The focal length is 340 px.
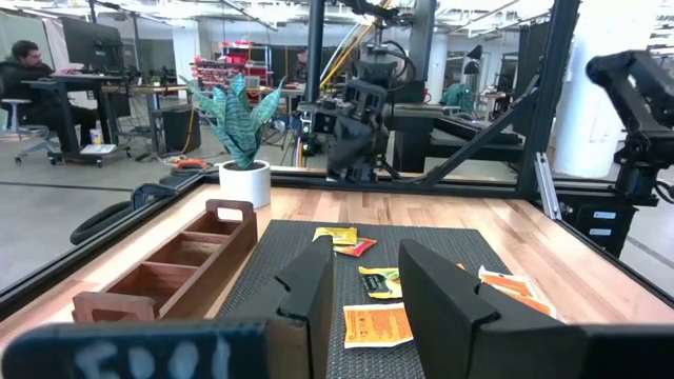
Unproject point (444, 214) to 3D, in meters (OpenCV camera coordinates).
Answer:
(0.154, 0.031, 0.502)

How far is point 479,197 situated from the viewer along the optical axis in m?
0.573

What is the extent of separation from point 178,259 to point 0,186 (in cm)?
309.7

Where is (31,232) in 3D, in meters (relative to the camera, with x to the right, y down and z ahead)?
(-1.762, 0.224, 1.924)

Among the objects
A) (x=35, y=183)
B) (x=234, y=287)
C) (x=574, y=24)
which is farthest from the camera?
(x=35, y=183)

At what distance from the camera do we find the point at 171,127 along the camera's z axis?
10.758 feet

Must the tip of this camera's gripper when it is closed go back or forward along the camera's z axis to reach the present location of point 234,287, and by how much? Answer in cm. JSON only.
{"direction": "forward", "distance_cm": 22.7}

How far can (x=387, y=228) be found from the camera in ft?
1.480

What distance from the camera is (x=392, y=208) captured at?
51.0 centimetres

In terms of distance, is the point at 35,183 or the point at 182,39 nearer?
the point at 35,183

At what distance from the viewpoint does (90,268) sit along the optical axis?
35.5cm

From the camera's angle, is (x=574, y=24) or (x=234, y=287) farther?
(x=574, y=24)

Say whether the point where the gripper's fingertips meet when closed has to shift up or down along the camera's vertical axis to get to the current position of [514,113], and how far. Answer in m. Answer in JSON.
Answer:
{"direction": "up", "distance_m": 0.170}

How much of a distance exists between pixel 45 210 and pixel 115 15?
237.3cm

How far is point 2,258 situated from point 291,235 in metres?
2.083

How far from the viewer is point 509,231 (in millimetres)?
458

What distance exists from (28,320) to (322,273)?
348 mm

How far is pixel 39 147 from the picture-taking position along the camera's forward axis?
3.079 meters

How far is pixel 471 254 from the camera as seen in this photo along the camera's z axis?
1.311 ft

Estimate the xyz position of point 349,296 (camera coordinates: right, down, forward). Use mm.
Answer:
(9, 100, 329)

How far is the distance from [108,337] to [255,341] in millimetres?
15

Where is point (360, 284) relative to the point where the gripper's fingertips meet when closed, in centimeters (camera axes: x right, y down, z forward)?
(1.1, 7.4, 23.5)

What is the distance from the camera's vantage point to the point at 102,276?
1.137 feet

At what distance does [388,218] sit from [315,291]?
0.421 metres

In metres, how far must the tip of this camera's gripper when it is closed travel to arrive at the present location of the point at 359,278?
0.256

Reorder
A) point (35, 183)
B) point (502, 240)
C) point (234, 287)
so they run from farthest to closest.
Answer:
point (35, 183) → point (502, 240) → point (234, 287)

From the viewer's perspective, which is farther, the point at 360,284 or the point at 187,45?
the point at 187,45
